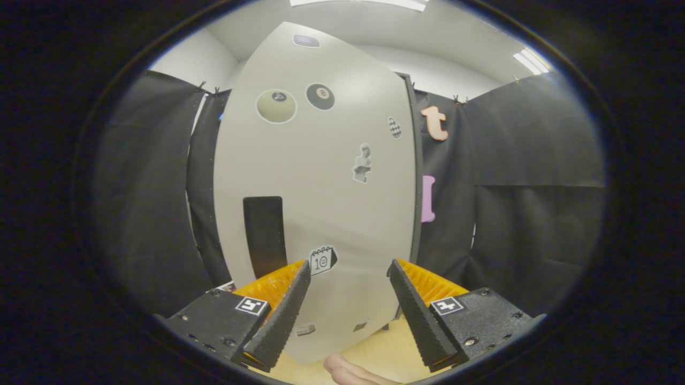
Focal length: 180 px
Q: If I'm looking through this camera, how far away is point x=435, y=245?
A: 1039 mm
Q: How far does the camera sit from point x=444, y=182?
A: 1012 mm
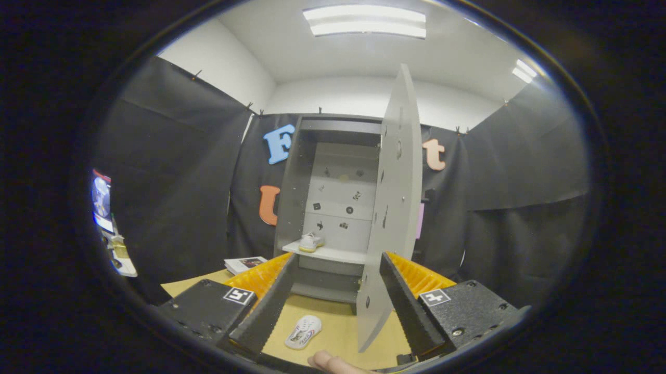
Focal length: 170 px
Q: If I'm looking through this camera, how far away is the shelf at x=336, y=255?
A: 329 mm
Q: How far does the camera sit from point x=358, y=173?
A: 456 mm
